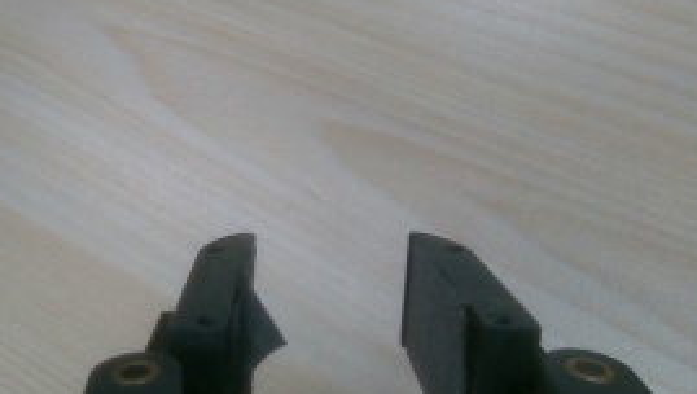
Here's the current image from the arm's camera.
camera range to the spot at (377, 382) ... 14.0 cm
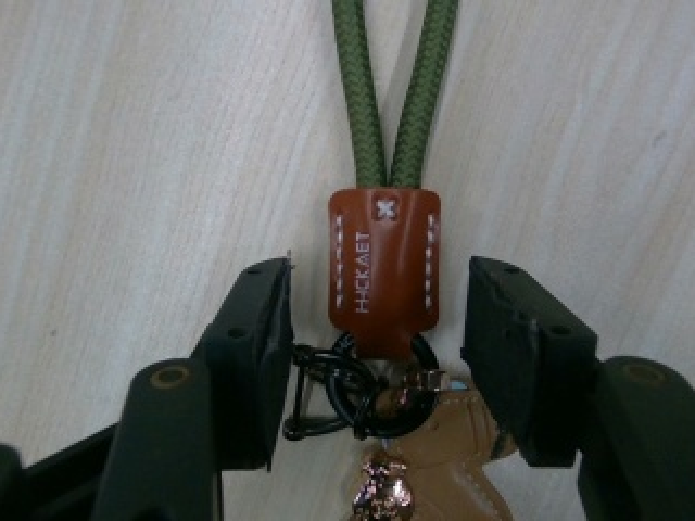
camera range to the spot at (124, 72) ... 11.0 cm
